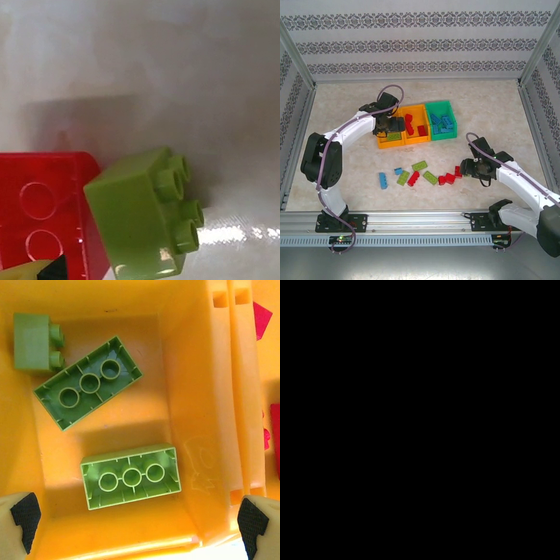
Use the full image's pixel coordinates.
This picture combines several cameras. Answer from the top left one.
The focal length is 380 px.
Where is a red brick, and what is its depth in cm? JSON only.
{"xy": [38, 209], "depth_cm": 11.6}
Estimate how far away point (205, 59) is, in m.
0.123
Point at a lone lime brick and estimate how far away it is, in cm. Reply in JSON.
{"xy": [143, 214], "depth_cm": 10.3}
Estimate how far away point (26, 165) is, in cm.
11.5
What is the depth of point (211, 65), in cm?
12.3
